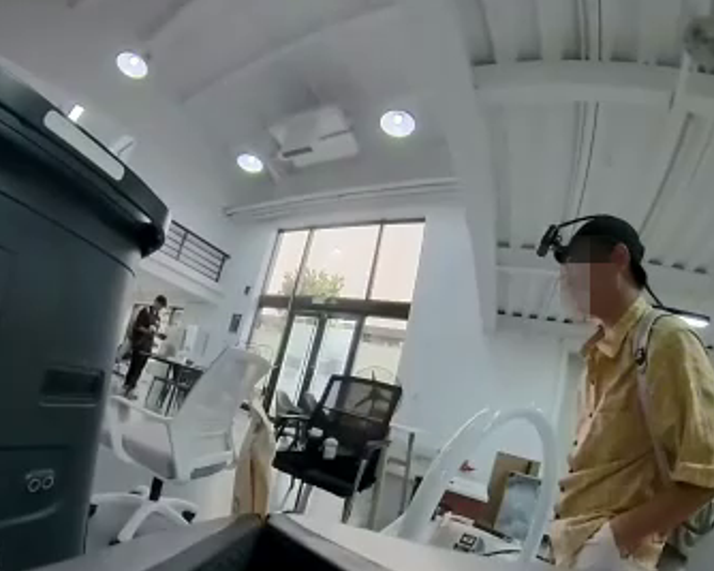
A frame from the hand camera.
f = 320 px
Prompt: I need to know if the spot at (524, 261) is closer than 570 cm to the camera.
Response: Yes

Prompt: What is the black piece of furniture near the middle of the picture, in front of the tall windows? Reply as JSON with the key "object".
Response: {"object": "office chair"}

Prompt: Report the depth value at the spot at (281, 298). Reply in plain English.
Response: It's about 617 cm away.

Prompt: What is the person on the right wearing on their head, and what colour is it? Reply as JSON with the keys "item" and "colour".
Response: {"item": "cap", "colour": "black"}

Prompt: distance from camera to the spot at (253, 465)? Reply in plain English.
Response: 10 cm.

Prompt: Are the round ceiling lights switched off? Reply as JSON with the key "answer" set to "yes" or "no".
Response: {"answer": "no"}

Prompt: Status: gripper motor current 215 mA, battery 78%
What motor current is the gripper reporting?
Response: The gripper motor current is 215 mA.

